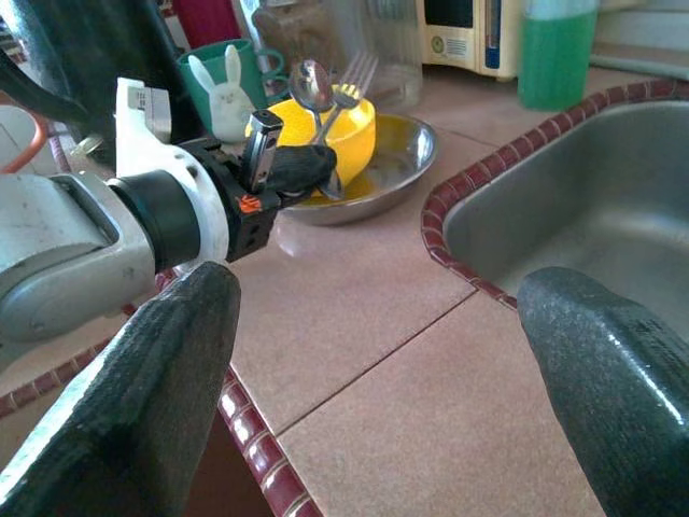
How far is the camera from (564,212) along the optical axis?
44.4cm

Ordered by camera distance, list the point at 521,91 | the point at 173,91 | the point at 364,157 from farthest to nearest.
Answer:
the point at 173,91
the point at 521,91
the point at 364,157

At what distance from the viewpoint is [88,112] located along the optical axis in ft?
1.461

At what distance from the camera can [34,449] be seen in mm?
52

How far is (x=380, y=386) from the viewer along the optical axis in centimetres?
21.6

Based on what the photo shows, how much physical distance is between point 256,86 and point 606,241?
0.412m

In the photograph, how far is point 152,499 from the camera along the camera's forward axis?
0.200 feet

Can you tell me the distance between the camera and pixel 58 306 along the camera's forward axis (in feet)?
0.496

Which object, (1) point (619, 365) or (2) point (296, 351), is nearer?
(1) point (619, 365)

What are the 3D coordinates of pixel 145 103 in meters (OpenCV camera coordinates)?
(-0.105, -0.078, 0.226)

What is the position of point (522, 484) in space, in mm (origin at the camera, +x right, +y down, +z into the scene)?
(71, 92, 169)

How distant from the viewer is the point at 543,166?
0.390 meters

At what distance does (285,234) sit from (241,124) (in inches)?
7.63

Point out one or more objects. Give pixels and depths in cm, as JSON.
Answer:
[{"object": "shallow metal dish", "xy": [398, 144], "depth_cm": 38.1}]

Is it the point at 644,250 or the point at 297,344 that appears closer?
the point at 297,344

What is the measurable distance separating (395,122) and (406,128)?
16 millimetres

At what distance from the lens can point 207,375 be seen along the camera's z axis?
7.8cm

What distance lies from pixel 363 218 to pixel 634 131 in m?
0.293
